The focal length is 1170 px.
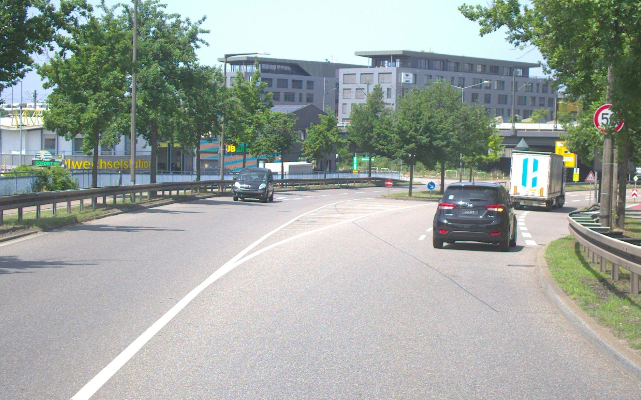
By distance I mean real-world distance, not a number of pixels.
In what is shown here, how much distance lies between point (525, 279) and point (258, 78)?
59.8 metres

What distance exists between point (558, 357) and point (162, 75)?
42.2 m

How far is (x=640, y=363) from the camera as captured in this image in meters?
9.59

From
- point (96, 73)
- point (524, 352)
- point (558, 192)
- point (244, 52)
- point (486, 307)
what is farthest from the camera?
point (558, 192)

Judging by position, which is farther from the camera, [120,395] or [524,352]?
[524,352]

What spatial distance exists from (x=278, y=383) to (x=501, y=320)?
5.15m

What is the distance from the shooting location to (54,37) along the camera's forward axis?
28.0 metres

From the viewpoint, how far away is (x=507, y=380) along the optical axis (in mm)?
9165

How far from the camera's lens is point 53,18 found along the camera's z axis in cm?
2752

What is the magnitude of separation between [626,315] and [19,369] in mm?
6721

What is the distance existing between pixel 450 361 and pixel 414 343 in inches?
48.6

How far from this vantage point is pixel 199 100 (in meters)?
54.3

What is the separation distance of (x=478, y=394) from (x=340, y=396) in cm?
106

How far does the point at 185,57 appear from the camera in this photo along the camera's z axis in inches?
2065

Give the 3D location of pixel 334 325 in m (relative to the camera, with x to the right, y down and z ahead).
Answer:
(0.15, 1.31, 12.33)

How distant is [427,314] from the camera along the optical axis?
44.3 feet

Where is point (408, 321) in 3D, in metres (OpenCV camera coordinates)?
(0.96, 1.32, 12.75)

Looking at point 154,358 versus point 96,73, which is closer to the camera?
point 154,358

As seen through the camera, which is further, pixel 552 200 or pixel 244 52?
pixel 552 200

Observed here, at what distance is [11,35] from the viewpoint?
27.1 metres

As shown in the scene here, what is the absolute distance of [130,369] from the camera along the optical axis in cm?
925

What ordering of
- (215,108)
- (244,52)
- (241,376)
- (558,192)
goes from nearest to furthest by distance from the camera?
(241,376)
(215,108)
(244,52)
(558,192)

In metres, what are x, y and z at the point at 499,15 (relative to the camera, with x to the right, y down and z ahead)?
(4.34, -4.43, 28.25)
